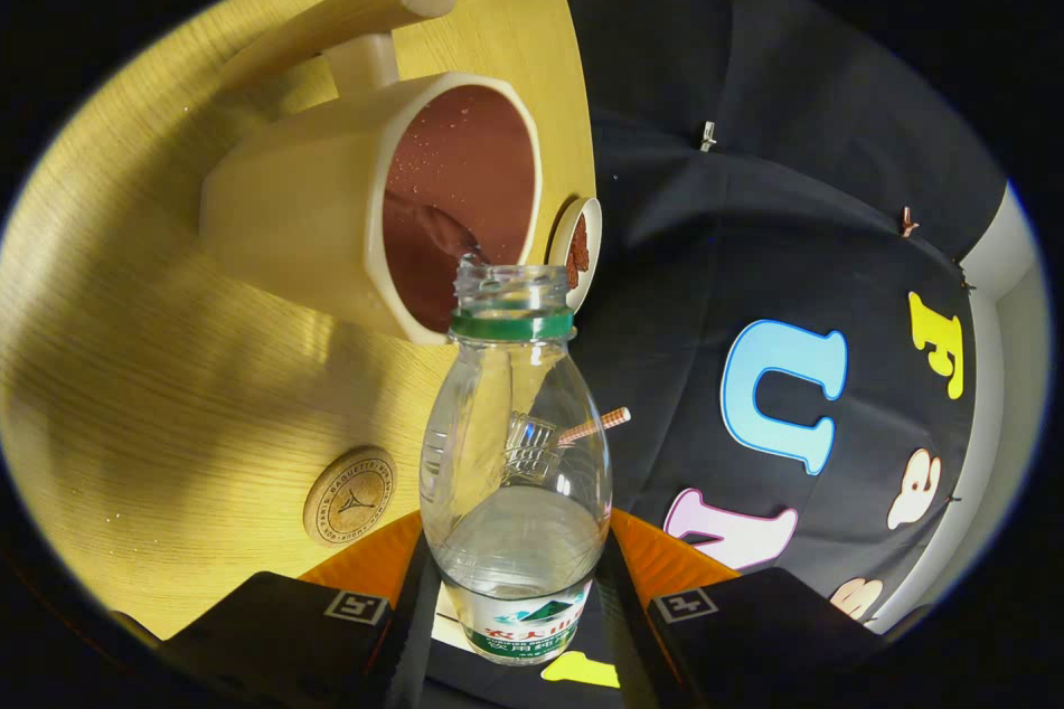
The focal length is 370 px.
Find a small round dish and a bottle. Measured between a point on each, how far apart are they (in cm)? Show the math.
Small round dish: at (587, 207), depth ≈ 54.5 cm
Bottle: at (514, 490), depth ≈ 8.7 cm
Gap in the image plane ≈ 33.9 cm
Depth gap = 54.5 - 8.7 = 45.8 cm
Total distance = sqrt(gap in the image plane^2 + depth gap^2) = sqrt(33.9^2 + 45.8^2) = 57.0 cm
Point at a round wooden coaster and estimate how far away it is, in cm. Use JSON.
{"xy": [349, 495], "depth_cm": 26.1}
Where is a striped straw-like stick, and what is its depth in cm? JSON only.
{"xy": [568, 436], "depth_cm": 8.9}
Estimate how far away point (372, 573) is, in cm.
8.2
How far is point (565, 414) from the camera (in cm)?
9.0
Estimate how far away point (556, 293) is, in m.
0.088
